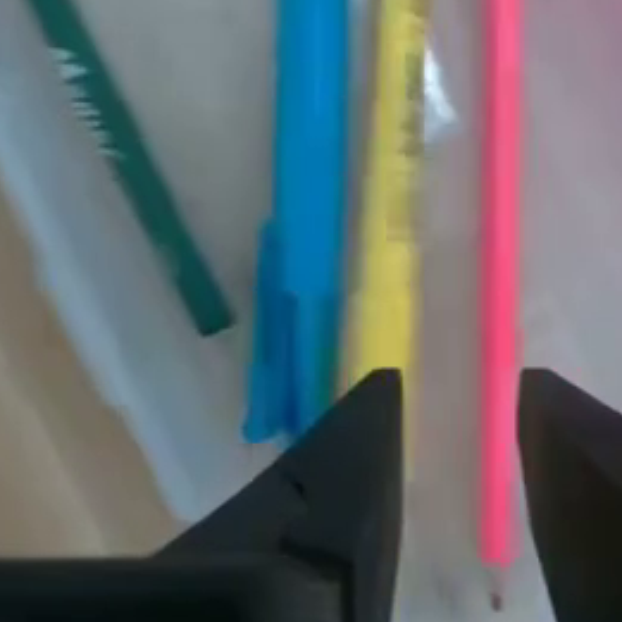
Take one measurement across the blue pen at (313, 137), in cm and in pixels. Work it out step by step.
Real span ~ 1.3 cm
Opposite edges: (276, 135), (347, 140)
Span in pixels = sqrt((347 - 276)**2 + (140 - 135)**2) = 71 px
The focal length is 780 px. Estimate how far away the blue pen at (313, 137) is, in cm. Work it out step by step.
Distance = focal length * real span / span in pixels = 780 * 1.3 / 71 = 14.3 cm
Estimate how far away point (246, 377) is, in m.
0.160
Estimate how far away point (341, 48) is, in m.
0.145
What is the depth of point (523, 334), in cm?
16.8
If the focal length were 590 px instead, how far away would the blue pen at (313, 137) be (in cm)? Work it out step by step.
Distance = focal length * real span / span in pixels = 590 * 1.3 / 71 = 10.8 cm
